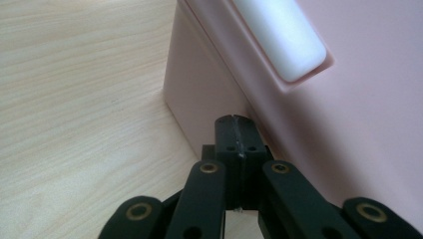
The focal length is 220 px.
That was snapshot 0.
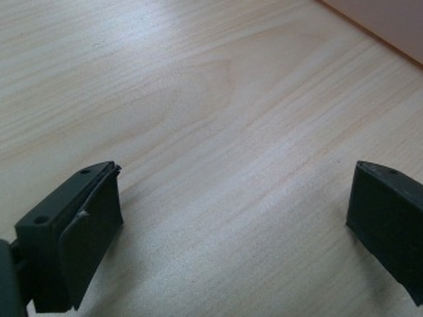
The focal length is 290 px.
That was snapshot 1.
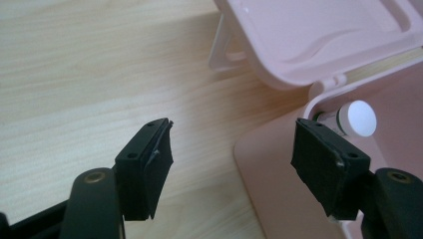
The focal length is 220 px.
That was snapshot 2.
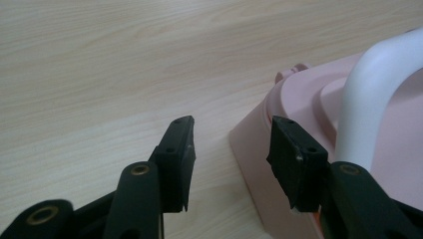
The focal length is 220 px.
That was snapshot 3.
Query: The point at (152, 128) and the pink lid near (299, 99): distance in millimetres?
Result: About 180 mm.
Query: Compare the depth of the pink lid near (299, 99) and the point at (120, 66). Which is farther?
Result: The point at (120, 66) is further.
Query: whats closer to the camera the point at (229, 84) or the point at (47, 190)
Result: The point at (47, 190) is the nearer one.
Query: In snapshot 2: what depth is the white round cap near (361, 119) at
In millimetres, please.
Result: Looks like 229 mm.
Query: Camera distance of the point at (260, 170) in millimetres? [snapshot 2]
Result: I'd say 199 mm.
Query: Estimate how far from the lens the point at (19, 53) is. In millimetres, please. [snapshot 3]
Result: 260 mm, roughly.
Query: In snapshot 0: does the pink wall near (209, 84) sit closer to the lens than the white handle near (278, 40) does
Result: No
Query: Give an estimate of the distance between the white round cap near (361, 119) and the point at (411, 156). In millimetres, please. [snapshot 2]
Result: roughly 111 mm
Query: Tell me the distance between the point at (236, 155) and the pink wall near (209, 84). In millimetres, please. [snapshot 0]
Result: approx 57 mm
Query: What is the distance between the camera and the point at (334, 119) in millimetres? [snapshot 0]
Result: Estimated at 81 mm.
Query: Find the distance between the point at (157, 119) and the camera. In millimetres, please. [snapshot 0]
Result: 207 mm or so.
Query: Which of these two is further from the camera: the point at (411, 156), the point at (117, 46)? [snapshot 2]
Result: The point at (411, 156).
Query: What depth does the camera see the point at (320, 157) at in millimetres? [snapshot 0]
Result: Its depth is about 84 mm.
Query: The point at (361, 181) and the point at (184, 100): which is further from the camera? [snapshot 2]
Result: That's the point at (184, 100).
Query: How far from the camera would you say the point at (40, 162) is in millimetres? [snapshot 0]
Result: 168 mm, roughly.
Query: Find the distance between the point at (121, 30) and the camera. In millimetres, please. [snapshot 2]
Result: About 238 mm.
